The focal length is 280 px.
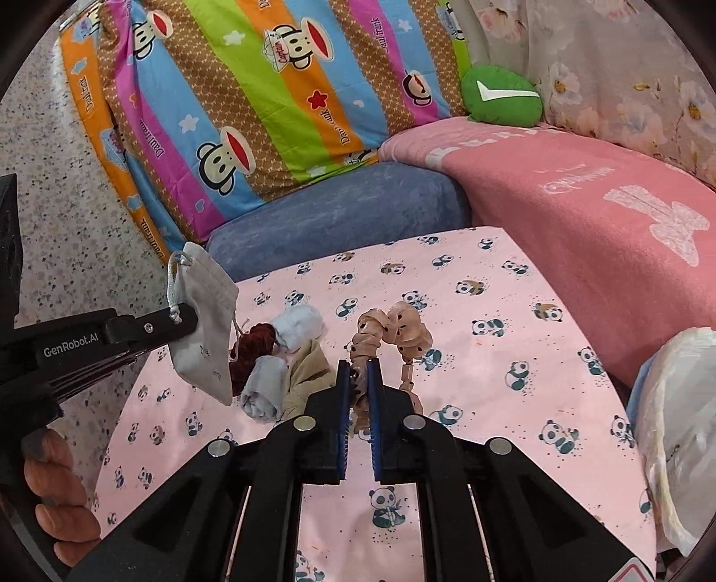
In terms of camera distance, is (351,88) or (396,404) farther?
(351,88)

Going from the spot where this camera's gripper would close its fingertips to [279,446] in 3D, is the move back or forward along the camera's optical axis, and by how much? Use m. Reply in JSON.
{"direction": "back", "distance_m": 0.062}

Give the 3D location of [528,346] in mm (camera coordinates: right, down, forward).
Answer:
(167, 45, 237)

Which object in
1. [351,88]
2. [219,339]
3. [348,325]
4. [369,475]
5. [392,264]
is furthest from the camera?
[351,88]

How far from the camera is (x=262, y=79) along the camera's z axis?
2.001 ft

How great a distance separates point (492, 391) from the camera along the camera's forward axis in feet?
0.713

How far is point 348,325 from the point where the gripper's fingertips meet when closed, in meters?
0.203

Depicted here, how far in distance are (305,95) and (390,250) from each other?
26.61 inches

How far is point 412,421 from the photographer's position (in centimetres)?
7.9

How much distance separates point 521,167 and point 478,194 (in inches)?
5.15

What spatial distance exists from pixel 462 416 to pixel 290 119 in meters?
0.908

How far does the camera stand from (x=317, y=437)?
0.251ft

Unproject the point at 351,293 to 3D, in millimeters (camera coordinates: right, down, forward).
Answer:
(-12, -11, 376)

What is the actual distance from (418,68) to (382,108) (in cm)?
24.3

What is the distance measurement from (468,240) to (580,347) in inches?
9.62

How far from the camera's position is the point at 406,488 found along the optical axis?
0.178m

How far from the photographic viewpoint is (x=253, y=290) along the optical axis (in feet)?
1.536

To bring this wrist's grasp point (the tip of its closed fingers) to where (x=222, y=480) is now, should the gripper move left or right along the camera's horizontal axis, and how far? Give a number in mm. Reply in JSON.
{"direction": "left", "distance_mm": 36}

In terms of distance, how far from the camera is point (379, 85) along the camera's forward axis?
76.1cm

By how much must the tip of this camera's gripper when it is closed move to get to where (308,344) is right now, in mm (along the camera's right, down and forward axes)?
(-48, 3, 120)

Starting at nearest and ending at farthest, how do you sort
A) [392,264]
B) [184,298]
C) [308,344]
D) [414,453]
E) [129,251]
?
[414,453] < [184,298] < [308,344] < [392,264] < [129,251]

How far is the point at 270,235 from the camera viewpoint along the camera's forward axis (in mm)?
632

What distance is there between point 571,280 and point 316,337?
1.438ft

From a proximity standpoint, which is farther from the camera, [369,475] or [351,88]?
[351,88]

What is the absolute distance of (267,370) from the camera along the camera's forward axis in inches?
9.85

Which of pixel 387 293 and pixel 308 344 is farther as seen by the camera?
pixel 387 293

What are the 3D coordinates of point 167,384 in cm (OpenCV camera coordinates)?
(-30.2, 13.0, 34.5)
